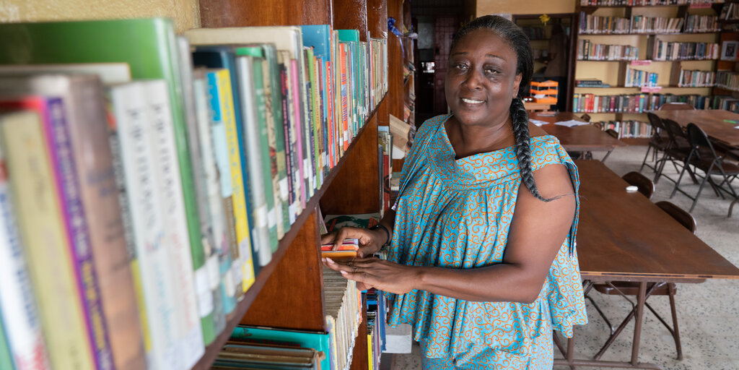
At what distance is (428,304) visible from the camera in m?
1.45

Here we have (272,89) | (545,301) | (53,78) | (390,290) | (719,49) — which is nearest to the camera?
(53,78)

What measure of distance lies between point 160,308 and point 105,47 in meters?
0.21

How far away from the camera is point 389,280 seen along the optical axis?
1147 millimetres

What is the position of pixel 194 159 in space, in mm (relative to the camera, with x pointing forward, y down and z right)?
(403, -22, -152)

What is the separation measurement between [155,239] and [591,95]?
8562mm

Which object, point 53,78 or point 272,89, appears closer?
point 53,78

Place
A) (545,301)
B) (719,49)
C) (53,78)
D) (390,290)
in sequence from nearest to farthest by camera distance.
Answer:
(53,78) → (390,290) → (545,301) → (719,49)

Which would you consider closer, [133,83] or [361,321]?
[133,83]

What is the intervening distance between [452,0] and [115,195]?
40.1 feet

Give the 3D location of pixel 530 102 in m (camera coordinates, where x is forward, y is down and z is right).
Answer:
(7.00, -1.25, 2.44)

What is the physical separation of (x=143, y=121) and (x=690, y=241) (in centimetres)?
251

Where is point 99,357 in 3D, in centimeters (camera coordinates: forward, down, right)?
(31, 12, -18)

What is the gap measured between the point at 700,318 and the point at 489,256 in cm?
265

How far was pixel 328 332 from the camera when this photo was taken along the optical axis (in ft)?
3.08

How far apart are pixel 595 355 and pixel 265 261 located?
2.71 metres

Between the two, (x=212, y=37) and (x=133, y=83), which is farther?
(x=212, y=37)

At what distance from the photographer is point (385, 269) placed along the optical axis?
116 cm

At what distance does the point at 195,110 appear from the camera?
41 centimetres

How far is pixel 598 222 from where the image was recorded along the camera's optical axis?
2434 mm

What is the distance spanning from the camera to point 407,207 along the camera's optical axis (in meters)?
1.46

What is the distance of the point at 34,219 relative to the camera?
27 cm

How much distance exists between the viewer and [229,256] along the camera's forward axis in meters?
0.48
